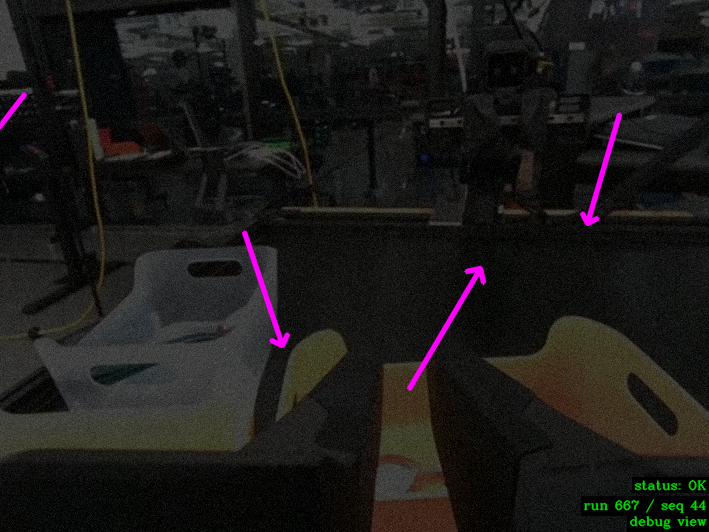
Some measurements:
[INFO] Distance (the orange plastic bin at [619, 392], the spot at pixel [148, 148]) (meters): 2.51
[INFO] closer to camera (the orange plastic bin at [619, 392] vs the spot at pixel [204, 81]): orange plastic bin at [619, 392]
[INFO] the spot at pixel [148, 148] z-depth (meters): 2.38
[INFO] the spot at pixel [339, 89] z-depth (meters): 3.59
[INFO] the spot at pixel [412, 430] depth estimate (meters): 0.32
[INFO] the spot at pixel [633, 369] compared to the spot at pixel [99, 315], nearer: spot at pixel [633, 369]
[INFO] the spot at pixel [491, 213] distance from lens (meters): 0.71
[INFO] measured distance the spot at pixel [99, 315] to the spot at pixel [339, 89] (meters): 2.30
